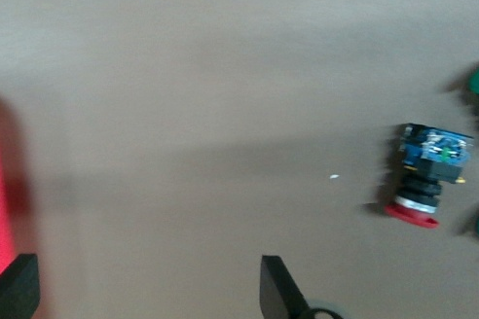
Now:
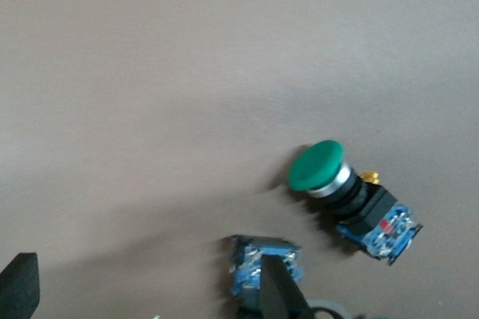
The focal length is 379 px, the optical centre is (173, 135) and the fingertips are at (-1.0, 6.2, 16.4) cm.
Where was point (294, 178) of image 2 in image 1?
[475, 84]
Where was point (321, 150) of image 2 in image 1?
out of view
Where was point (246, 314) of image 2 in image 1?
[416, 179]
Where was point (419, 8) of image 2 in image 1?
out of view
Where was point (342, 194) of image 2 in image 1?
out of view
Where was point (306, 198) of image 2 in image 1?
[476, 104]
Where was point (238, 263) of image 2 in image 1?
[416, 142]
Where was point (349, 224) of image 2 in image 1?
out of view
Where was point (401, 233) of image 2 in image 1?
out of view
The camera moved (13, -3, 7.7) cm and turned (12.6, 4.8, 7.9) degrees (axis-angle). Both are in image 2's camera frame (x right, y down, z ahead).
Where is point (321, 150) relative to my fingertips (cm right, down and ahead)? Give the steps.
Same point in image 1: out of view, so can't triangulate
Estimated depth: about 22.8 cm
Right of the camera = (x - centre x) * depth / focal length = (321 - 173) * 22.8 / 379 = 8.9 cm
Down from the camera = (y - centre y) * depth / focal length = (150 - 135) * 22.8 / 379 = 0.9 cm
From the fingertips = (right, down, depth) - fingertips = (8.9, 0.9, 22.8) - (-1.0, 6.2, 16.4) = (9.9, -5.3, 6.4) cm
Between the fingers? no
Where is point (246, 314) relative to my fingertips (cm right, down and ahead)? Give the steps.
Same point in image 1: (416, 179)
Lens distortion: small
Corrected for the turn = (416, 179) rotated by (-12.6, -4.8, -7.9) degrees = (391, 230)
Disparity in x = 391 - 246 = 145 px
Pixels from centre = 391 - 173 = 218 px
Depth = (focal length * move right - pixels from centre * move ahead) / disparity = (379 * 13 - 218 * 7.7) / 145 = (4927 - 1678.6) / 145 = 3248.4 / 145 = 22.4 cm
Right of the camera = (x - centre x) * depth / focal length = (246 - 173) * 22.4 / 379 = 4.3 cm
Down from the camera = (y - centre y) * depth / focal length = (314 - 135) * 22.4 / 379 = 10.6 cm
From the fingertips = (right, down, depth) - fingertips = (4.3, 10.6, 22.4) - (-1.0, 6.2, 16.4) = (5.3, 4.4, 6.0) cm
Between the fingers? no
